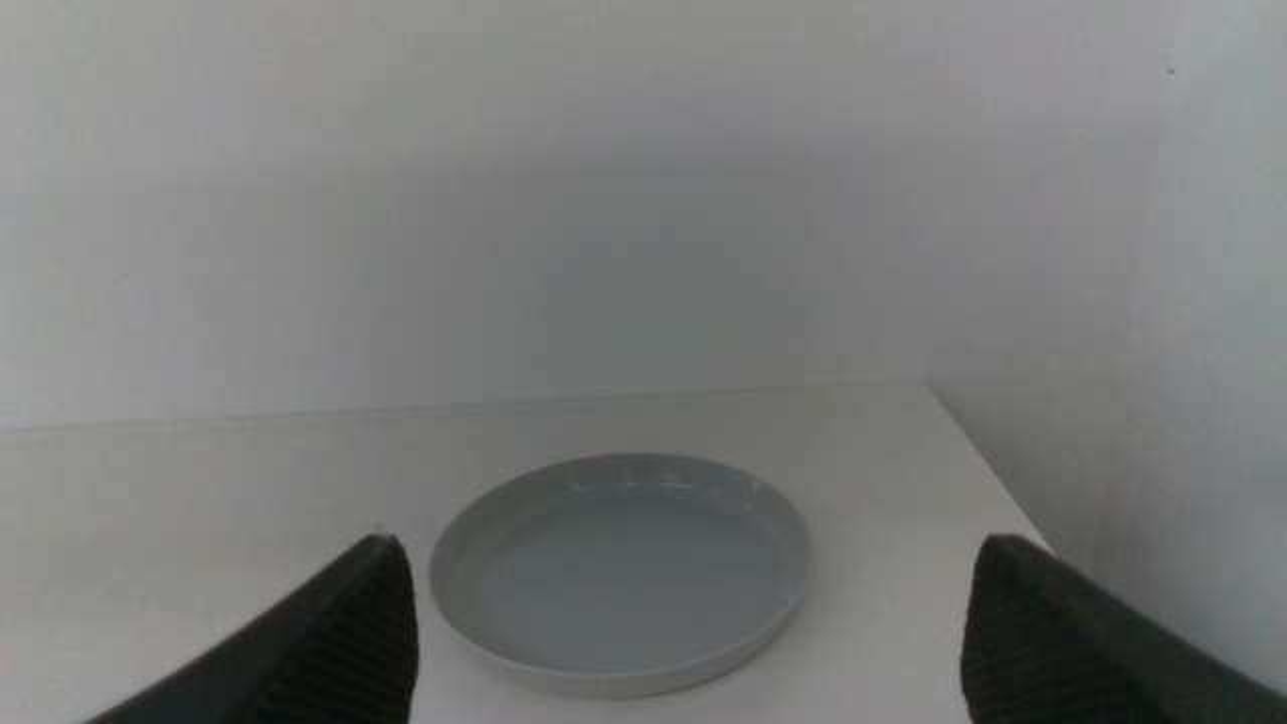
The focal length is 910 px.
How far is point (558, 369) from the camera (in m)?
0.66
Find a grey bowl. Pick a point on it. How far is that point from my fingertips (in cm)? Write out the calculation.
Where the fingertips would meet: pixel (694, 602), depth ≈ 11.9 cm
Grey bowl: pixel (626, 574), depth ≈ 45.5 cm
Forward = object depth − fingertip depth = 45.5 − 11.9 = 33.6 cm
Right of the fingertips ≈ -1.5 cm
Down from the fingertips ≈ 7.5 cm
Distance = √(forward² + right² + down²) = √(33.6² + (-1.5)² + 7.5²) = 34.5 cm
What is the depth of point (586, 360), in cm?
66.0
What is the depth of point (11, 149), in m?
0.59
